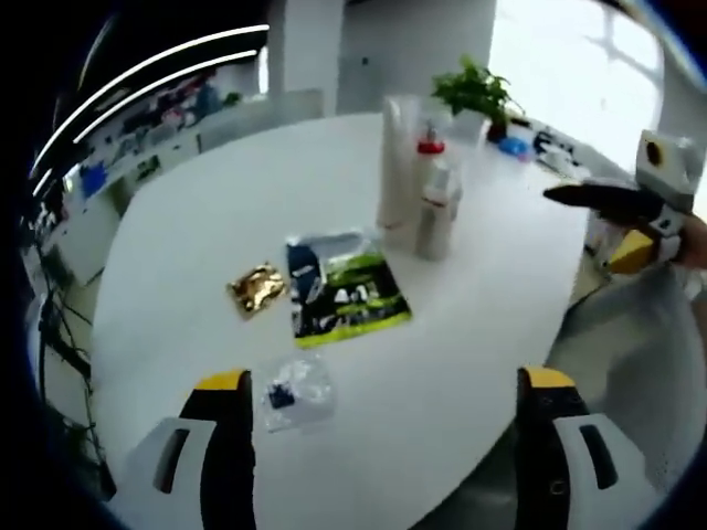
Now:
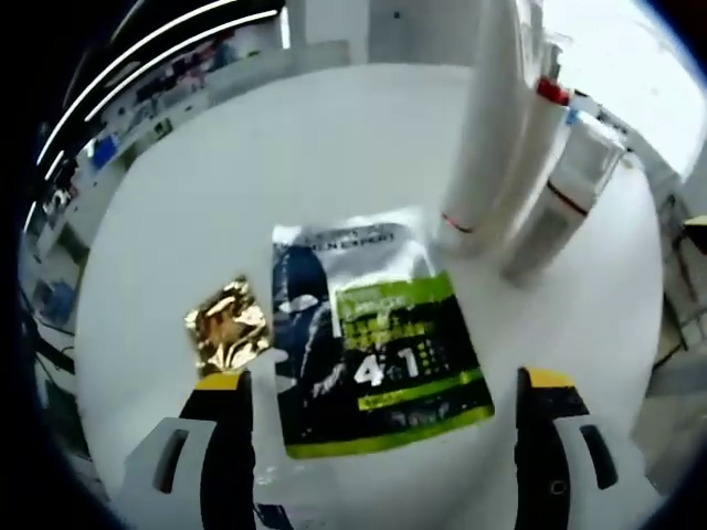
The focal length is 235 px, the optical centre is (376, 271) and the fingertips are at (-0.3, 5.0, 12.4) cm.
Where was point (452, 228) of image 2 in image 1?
[382, 227]
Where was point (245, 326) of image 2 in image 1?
[272, 285]
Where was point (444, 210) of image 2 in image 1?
[378, 218]
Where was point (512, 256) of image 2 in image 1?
[416, 240]
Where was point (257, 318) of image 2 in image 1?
[279, 280]
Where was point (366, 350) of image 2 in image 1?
[340, 288]
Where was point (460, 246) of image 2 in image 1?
[387, 237]
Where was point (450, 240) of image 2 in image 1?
[382, 234]
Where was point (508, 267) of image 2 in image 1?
[416, 247]
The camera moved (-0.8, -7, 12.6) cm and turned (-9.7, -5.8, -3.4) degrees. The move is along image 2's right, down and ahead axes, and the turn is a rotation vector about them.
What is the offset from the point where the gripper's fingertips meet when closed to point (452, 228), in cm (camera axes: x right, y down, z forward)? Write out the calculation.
In image 1: (382, 227)
Lens distortion: small
Without the rotation = (382, 227) rotated by (9.7, 5.8, 3.4) degrees = (411, 185)
Disparity in y = 185 − 228 = -43 px
Pixels from centre = 185 − 271 = -86 px
Depth = (focal length × move down − pixels from centre × move ahead) ÷ disparity = (235 × (-7) − (-86) × 12.6) ÷ (-43) = (-1645 − (-1083.6)) ÷ (-43) = -561.4 ÷ (-43) = 13.1 cm
Right of the camera ≈ 4.4 cm
Down from the camera ≈ -2.5 cm
From the fingertips = (right, down, depth) − fingertips = (4.4, -2.5, 13.1) − (-0.3, 5.0, 12.4) = (4.7, -7.5, 0.7) cm
Between the fingers? no
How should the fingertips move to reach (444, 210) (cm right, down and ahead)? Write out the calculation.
In image 1: (378, 218)
Lens distortion: too large to triangulate
Estimated depth ≈ 13.8 cm
Right of the camera ≈ 4.2 cm
Down from the camera ≈ -3.8 cm
From the fingertips = (right, down, depth) − fingertips = (4.2, -3.8, 13.8) − (-0.3, 5.0, 12.4) = (4.5, -8.8, 1.4) cm
Between the fingers? no
